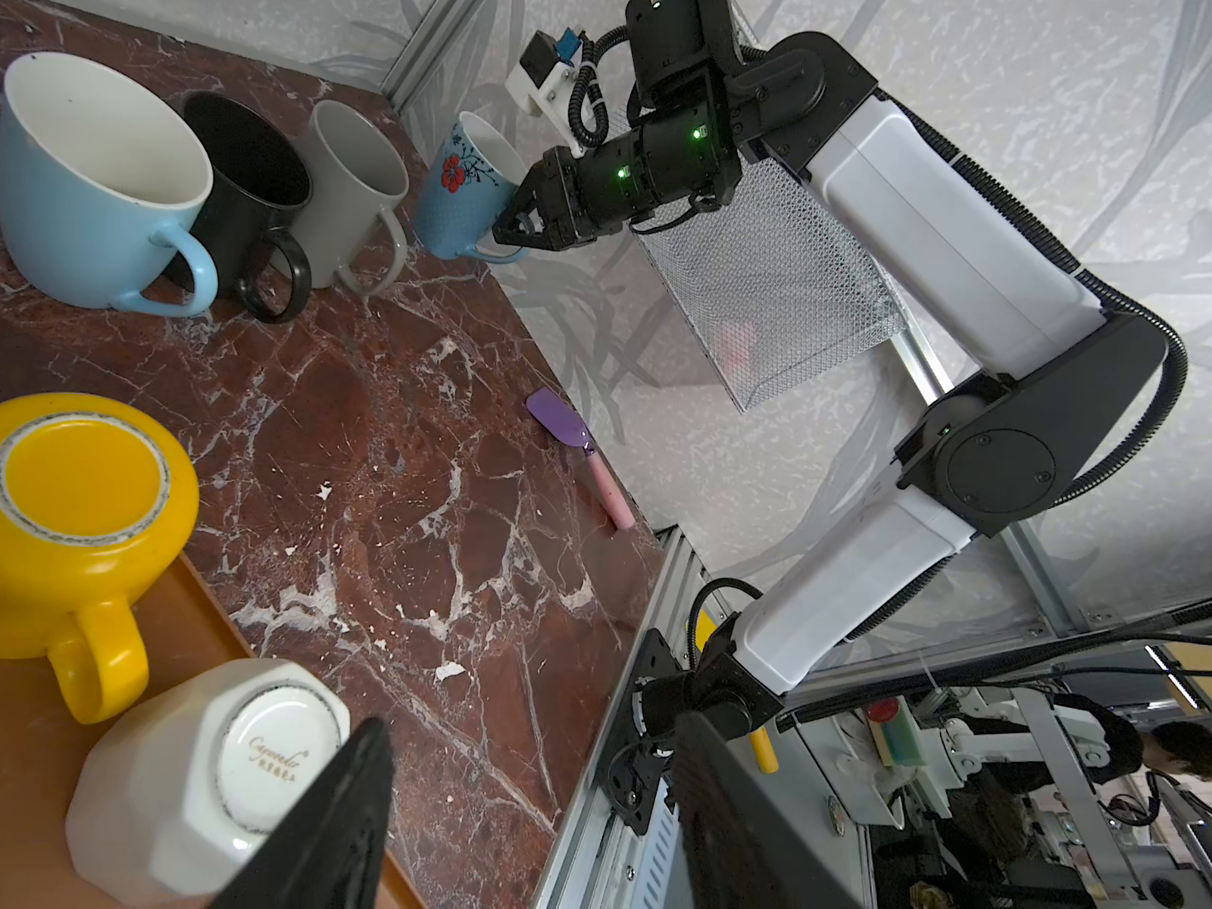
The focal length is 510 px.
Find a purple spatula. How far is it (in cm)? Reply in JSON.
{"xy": [565, 425], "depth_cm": 64.6}
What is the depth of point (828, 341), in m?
0.55
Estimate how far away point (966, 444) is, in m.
0.32
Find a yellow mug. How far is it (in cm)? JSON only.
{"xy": [45, 535], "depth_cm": 17.5}
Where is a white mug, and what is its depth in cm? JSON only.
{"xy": [204, 771], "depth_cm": 17.1}
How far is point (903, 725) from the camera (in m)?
0.77
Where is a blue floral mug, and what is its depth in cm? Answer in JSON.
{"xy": [463, 188], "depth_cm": 44.7}
